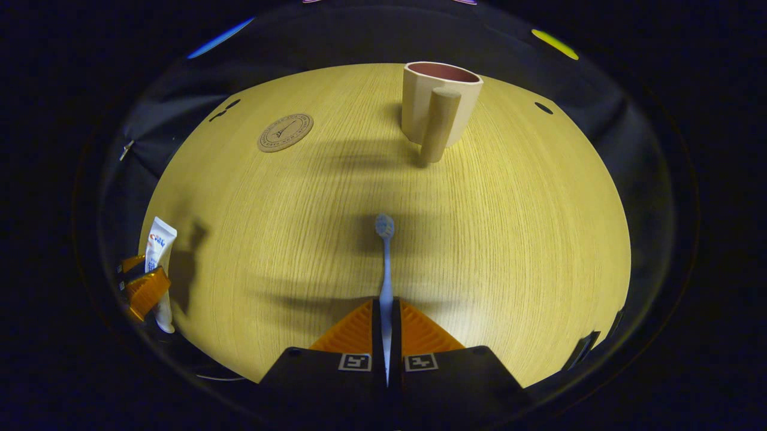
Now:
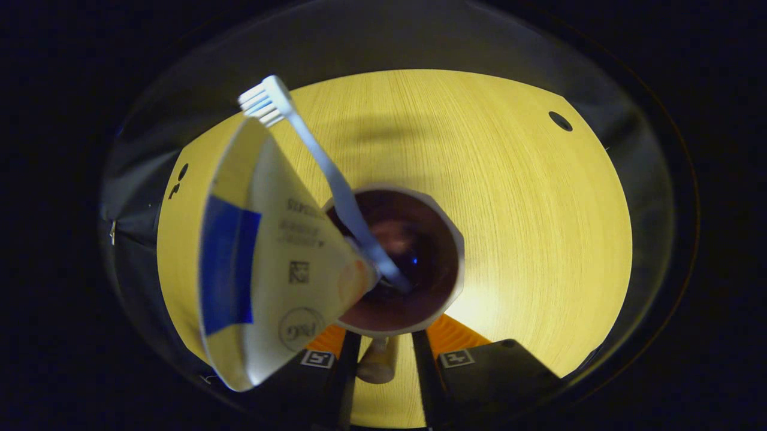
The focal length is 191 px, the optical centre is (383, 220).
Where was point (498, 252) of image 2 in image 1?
[502, 141]
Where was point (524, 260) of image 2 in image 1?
[523, 151]
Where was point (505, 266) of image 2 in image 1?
[510, 150]
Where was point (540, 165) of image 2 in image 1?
[523, 116]
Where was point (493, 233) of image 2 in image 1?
[496, 132]
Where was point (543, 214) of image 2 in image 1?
[530, 136]
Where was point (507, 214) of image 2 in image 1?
[503, 127]
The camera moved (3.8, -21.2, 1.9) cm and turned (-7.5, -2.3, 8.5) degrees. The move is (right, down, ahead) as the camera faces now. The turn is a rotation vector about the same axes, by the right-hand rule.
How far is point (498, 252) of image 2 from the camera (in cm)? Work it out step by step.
In image 1: (502, 141)
Lens distortion: too large to triangulate
Estimated depth ≈ 16.4 cm
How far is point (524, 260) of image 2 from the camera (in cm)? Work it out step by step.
In image 1: (523, 151)
Lens distortion: too large to triangulate
Estimated depth ≈ 15.7 cm
